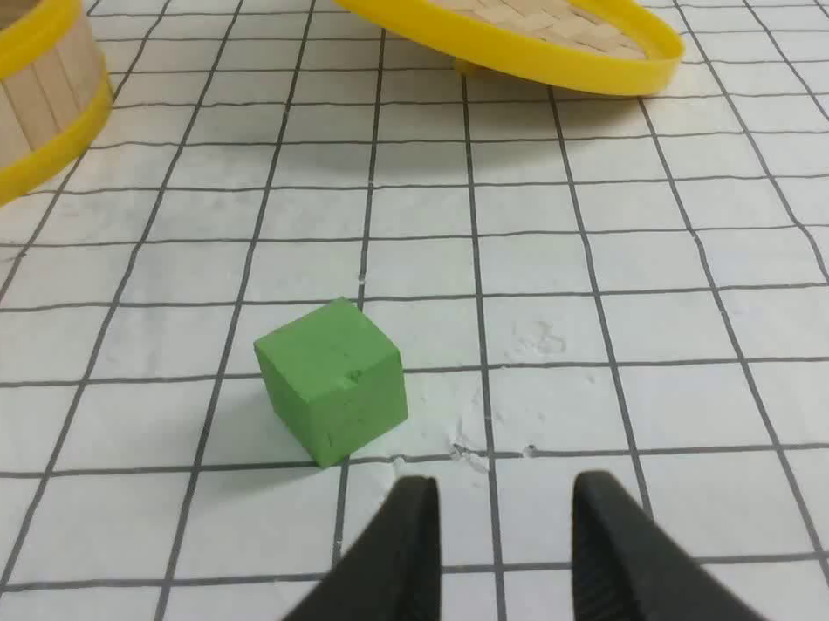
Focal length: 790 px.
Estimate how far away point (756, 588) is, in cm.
22.7
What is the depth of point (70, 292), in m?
0.323
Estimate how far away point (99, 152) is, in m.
0.399
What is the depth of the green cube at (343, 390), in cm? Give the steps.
Physical size ≈ 4.7 cm
Opposite edges: (298, 319), (374, 439)
Size in the image = √((374 - 298)² + (439 - 319)²) = 142 px
Depth = focal length × physical size / size in the image = 790 × 4.7 / 142 = 26.1 cm
